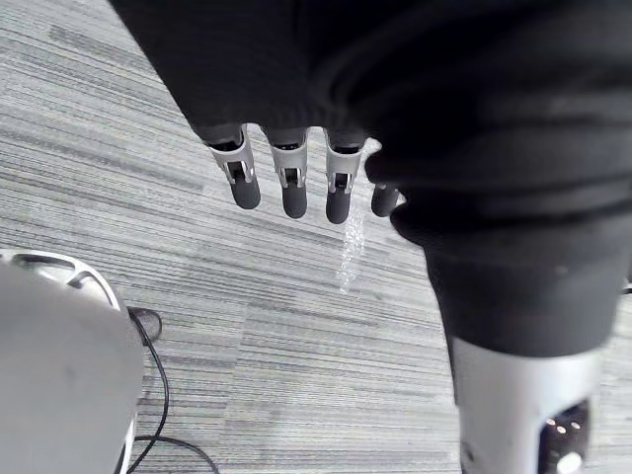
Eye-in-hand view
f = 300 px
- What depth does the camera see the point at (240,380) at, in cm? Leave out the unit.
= 53.5
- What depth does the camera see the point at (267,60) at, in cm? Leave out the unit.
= 6.6
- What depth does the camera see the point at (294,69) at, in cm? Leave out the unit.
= 6.7
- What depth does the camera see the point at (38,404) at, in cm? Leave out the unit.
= 11.0
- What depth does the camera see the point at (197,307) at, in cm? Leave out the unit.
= 52.6
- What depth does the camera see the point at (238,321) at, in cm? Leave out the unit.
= 54.8
